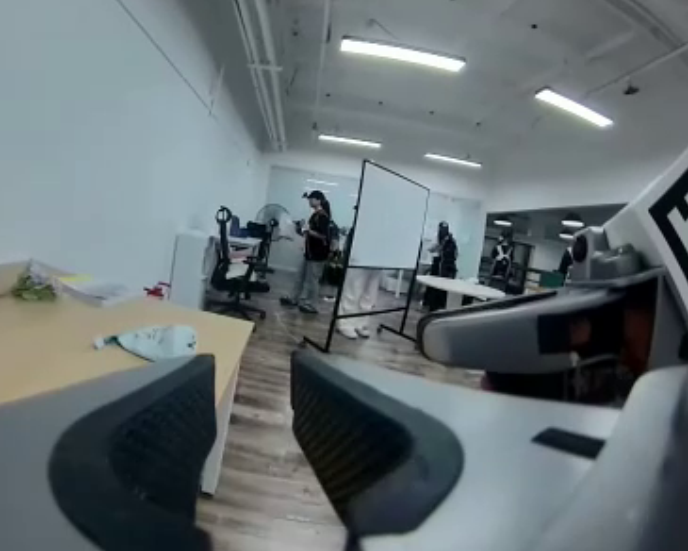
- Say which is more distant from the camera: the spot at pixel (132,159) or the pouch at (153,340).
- The spot at pixel (132,159) is more distant.
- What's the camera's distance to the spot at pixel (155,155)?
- 5.1 feet, roughly.
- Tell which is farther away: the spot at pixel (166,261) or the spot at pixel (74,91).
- The farther one is the spot at pixel (166,261).
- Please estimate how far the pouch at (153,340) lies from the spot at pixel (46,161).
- Looks like 3.2 feet.
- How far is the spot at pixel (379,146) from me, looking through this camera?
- It's 17.4 feet away.
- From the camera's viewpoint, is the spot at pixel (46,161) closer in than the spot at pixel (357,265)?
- yes
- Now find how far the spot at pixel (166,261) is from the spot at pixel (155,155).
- Best guess: 3.2 feet.
